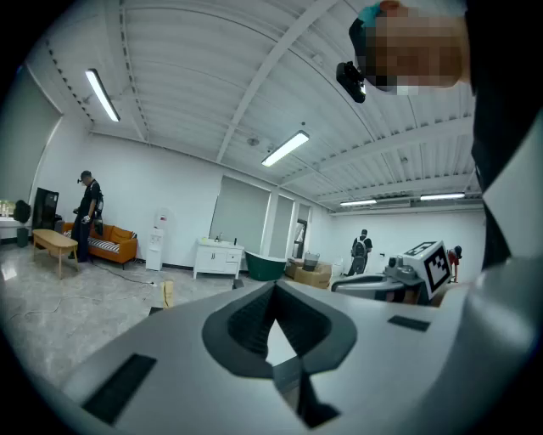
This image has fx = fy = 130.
[request] How far off is the surface at x=349, y=109 from whoever took this picture? [metres]
[reply] about 1.22m
[request] Range to the surface at x=271, y=162? [metres]
[reply] about 2.39m
[request] Find the real distance, not the image one, between the surface at x=258, y=259 and the surface at x=349, y=109. [metres]
[reply] about 3.28m
